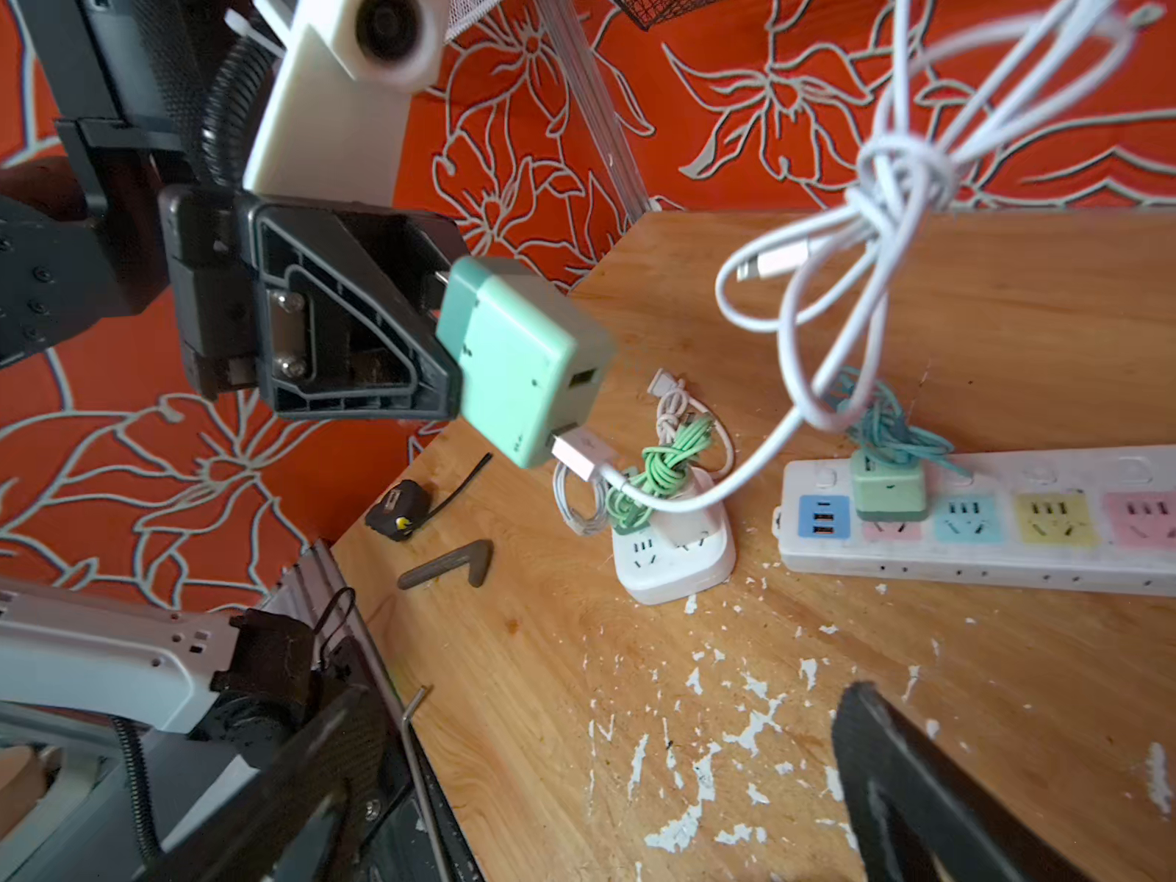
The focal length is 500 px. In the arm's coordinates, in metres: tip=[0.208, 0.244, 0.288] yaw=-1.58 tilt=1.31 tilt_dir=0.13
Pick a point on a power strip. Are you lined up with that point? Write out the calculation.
Power strip: at (1026, 568)
Where the gripper would land if it went straight down: (836, 880)
Offset right in the image ≈ 0.151 m
Offset up in the image ≈ 0.119 m
Image right, in the arm's axes = (cos(yaw), sin(yaw)) = (cos(-1.58), sin(-1.58)) = (-0.009, -1.000)
Image up, in the arm's axes = (-sin(yaw), cos(yaw)) = (1.000, -0.009)
Move = offset right · image right + offset up · image up = 0.151 · (-0.009, -1.000) + 0.119 · (1.000, -0.009) = (0.118, -0.152) m
New position = tip + move = (0.208, 0.244) + (0.118, -0.152) = (0.326, 0.092) m
Distance to move = √(0.118² + (-0.152)²) = 0.192 m
Lined up (within 0.02 m)? 0.192 ≥ 0.02, so no
